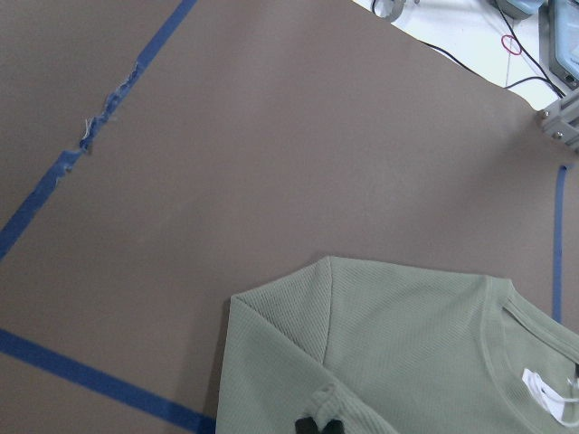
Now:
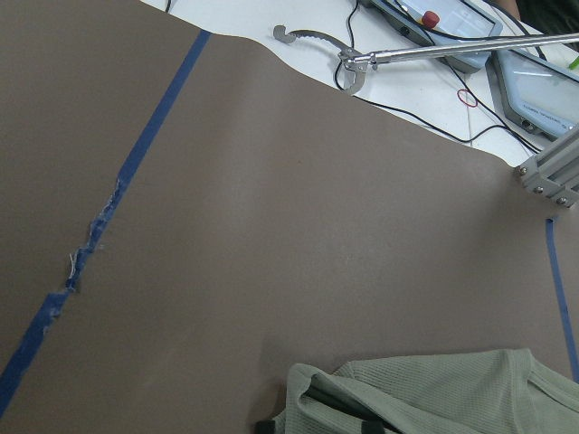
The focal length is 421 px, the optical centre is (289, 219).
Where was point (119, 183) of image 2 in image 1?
[137, 65]
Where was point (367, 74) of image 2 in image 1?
[407, 6]
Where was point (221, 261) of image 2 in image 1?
[223, 150]
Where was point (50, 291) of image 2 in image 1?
[65, 149]
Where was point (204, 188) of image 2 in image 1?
[217, 82]
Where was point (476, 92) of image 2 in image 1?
[522, 40]
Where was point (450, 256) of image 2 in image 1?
[450, 184]
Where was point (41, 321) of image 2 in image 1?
[55, 172]
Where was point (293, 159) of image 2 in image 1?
[308, 69]
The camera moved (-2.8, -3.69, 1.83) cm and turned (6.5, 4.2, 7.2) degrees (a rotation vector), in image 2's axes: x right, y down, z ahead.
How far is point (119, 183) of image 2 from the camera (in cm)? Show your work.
Match in image 1: (137, 65)
Lens distortion: small
Without the rotation = (137, 65) rotated by (-6.5, -4.2, -7.2) degrees = (91, 135)
Disparity in y = 135 - 183 = -48 px
Pixels from centre = 135 - 219 = -84 px
Depth = (focal length * move down - pixels from centre * move ahead) / disparity = (421 * (-3.69) - (-84) * 1.83) / (-48) = (-1553.49 - (-153.72)) / (-48) = -1399.77 / (-48) = 29.2 cm
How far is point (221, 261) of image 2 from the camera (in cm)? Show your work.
Match in image 1: (223, 150)
Lens distortion: small
Without the rotation = (223, 150) rotated by (-6.5, -4.2, -7.2) degrees = (187, 208)
Disparity in y = 208 - 261 = -53 px
Pixels from centre = 208 - 219 = -11 px
Depth = (focal length * move down - pixels from centre * move ahead) / disparity = (421 * (-3.69) - (-11) * 1.83) / (-53) = (-1553.49 - (-20.13)) / (-53) = -1533.36 / (-53) = 28.9 cm
